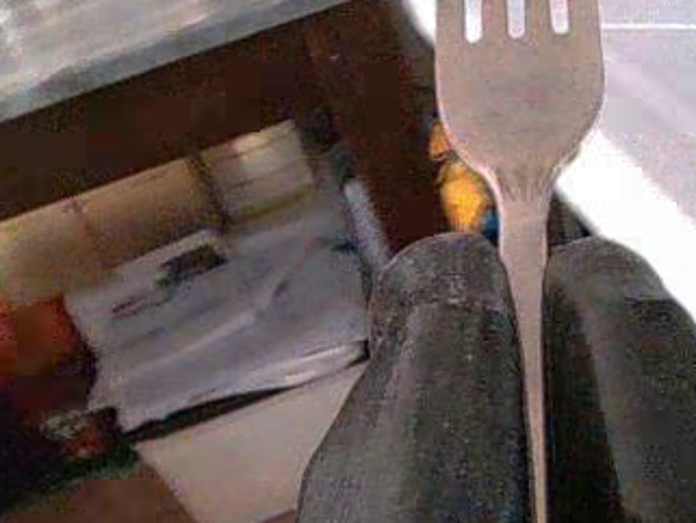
What is the depth value of the point at x=655, y=192?
=> The camera is 25.6 centimetres from the point at x=655, y=192.
which is nearer, the metal fork at pixel x=517, y=42 or the point at x=493, y=482
=> It's the point at x=493, y=482.
In this picture, how far from the camera is the point at x=532, y=231?
=> Approximately 10.6 centimetres.
Give me the depth of the point at x=608, y=348.
=> The camera is 7.1 centimetres from the point at x=608, y=348.
quick q: the point at x=211, y=396 under 72 centimetres from the cam? Write 1 for yes and 0 for no.
=> 0
Let me check the distance from the point at x=282, y=400 to the metal fork at pixel x=517, y=42.
=> It comes to 94.3 centimetres.
Can you tell how far the point at x=282, y=400 is from the camera?
=> About 103.5 centimetres.
Can you tell how far the point at x=124, y=413 is from the camera?
=> The depth is 102.3 centimetres.
